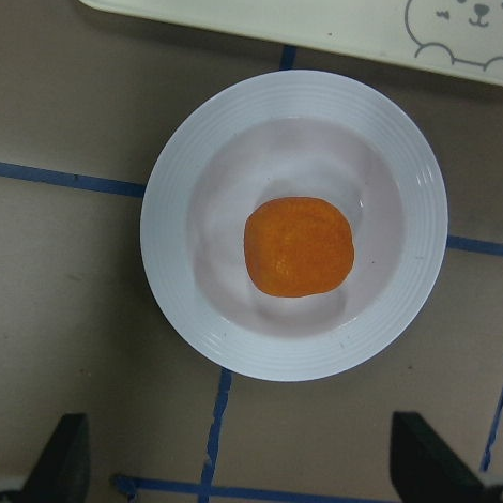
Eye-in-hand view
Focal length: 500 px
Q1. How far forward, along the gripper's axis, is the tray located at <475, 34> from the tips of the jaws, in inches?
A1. 9.3 inches

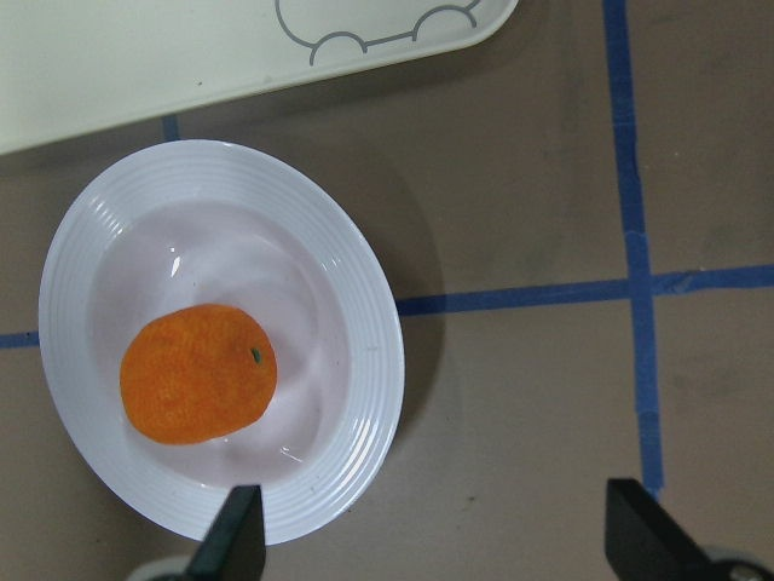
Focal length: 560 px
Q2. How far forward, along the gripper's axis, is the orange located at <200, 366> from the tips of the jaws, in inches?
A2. 4.3 inches

